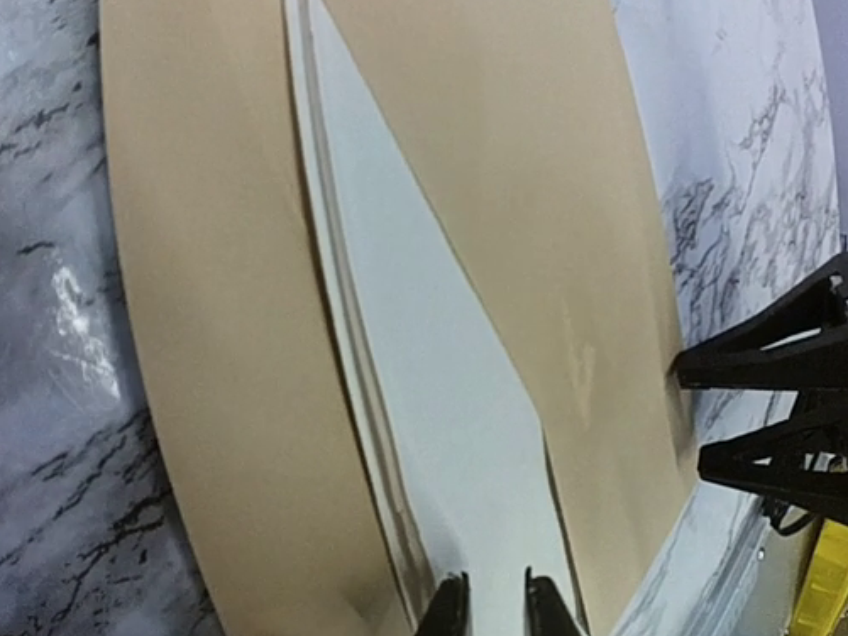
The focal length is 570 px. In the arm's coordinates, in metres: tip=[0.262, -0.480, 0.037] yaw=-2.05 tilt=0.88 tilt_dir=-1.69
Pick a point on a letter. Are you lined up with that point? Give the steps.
Letter: pixel (432, 394)
Where the gripper would land, going straight down: (413, 555)
Gap right in the image ≈ 0.008 m
Gap up in the image ≈ 0.033 m
Image right, in the arm's axes = (cos(yaw), sin(yaw)) = (cos(-2.05), sin(-2.05)) = (-0.461, -0.887)
Image up, in the arm's axes = (-sin(yaw), cos(yaw)) = (0.887, -0.461)
Move = gap right * image right + gap up * image up = 0.008 * (-0.461, -0.887) + 0.033 * (0.887, -0.461) = (0.026, -0.022) m
Goal = tip + move = (0.262, -0.480) + (0.026, -0.022) = (0.288, -0.502) m
Length of the move = sqrt(0.026^2 + (-0.022)^2) = 0.034 m
Lined up (within 0.02 m)? 0.034 >= 0.02, so no
